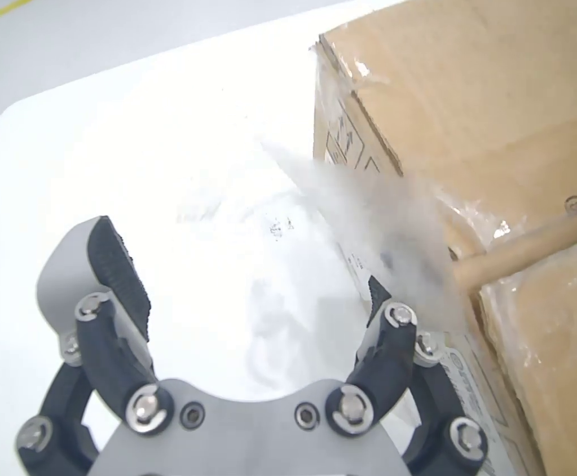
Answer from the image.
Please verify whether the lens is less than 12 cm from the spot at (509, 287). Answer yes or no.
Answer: Yes.
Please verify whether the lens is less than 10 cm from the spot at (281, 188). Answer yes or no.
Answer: No.
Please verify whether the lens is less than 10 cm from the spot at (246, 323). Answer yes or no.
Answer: No.
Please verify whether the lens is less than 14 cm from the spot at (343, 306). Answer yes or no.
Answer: No.
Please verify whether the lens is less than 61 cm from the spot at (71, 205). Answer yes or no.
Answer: Yes.
